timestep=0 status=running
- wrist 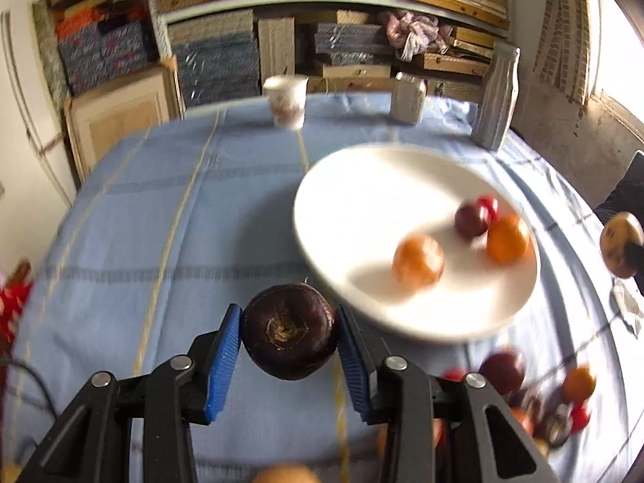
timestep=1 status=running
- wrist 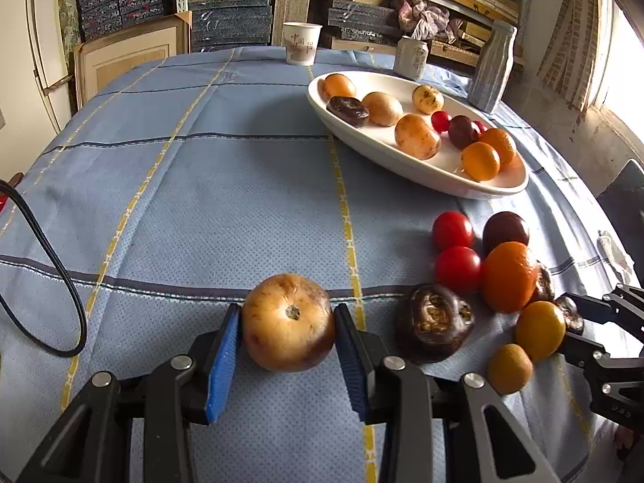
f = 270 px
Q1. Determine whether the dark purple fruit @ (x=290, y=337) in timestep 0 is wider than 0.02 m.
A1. yes

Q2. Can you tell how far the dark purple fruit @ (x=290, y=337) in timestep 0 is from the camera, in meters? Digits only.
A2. 0.104

